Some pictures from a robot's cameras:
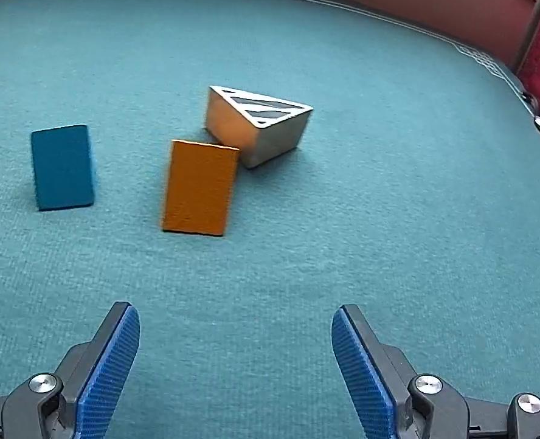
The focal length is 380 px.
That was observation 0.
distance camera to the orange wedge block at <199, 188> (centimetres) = 17
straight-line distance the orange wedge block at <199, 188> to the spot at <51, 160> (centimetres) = 7
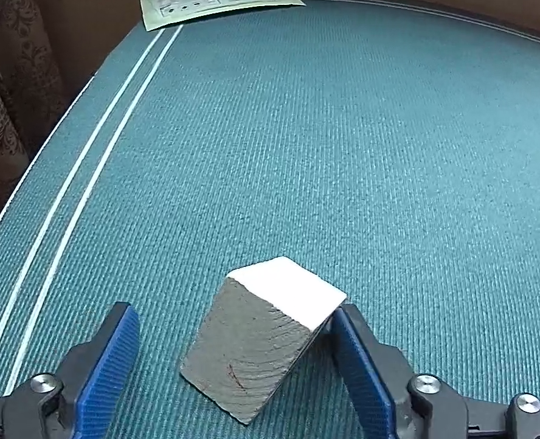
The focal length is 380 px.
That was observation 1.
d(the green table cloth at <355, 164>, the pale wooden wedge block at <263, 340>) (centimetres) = 11
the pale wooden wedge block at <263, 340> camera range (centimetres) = 10
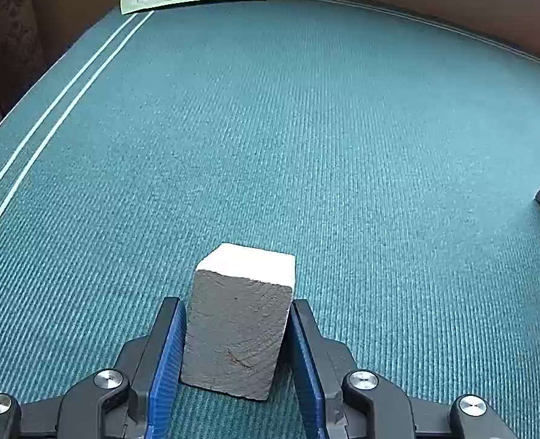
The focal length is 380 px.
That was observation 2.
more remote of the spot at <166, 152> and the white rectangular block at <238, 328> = spot at <166, 152>
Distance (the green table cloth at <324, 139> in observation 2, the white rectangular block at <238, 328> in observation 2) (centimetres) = 12
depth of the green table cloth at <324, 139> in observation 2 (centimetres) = 20
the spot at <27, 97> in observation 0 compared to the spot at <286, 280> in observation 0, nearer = spot at <286, 280> in observation 0
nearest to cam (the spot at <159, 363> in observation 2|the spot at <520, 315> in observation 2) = spot at <159, 363> in observation 2
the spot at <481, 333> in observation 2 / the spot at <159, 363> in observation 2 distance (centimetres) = 13
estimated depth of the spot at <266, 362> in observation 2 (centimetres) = 11
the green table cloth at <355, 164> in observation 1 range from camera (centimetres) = 18
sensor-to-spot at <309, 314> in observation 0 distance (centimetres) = 16
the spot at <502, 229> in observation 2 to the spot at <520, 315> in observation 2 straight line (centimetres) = 5
